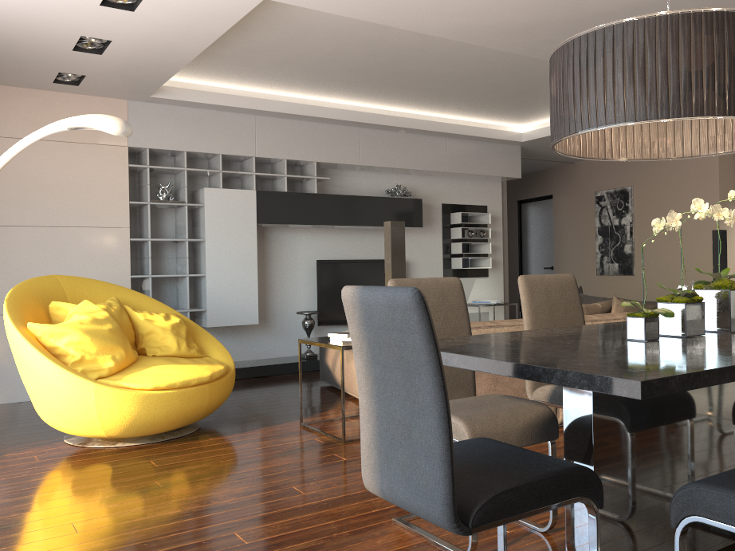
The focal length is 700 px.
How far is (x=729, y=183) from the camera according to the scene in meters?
7.54

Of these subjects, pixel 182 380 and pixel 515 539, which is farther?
pixel 182 380

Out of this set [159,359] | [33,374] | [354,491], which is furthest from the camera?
[159,359]

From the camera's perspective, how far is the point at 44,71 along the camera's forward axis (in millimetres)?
5433

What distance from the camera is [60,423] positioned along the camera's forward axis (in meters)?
4.07

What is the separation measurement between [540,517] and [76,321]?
9.41 ft

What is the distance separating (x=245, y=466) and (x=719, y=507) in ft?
8.67

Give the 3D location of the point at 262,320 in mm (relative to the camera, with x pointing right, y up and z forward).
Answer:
(-1054, -453, 7297)

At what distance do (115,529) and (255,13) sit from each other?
10.7 feet

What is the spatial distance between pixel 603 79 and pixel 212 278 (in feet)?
16.9

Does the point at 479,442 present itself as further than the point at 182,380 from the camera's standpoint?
No

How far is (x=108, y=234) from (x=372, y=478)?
498 centimetres

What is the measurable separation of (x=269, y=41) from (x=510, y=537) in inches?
157

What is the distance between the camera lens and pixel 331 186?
25.2ft

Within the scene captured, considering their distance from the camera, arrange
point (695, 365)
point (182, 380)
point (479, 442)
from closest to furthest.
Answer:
1. point (695, 365)
2. point (479, 442)
3. point (182, 380)

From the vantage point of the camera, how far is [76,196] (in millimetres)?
6101

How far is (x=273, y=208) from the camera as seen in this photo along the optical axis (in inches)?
274

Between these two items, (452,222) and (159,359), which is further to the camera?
(452,222)

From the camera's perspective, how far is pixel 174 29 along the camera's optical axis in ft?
14.6

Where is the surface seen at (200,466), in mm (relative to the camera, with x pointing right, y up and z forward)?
(-855, -987, 3750)

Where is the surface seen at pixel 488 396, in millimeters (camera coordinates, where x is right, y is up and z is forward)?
(480, -483, 2763)

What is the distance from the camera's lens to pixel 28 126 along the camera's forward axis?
593cm

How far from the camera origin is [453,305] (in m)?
2.92
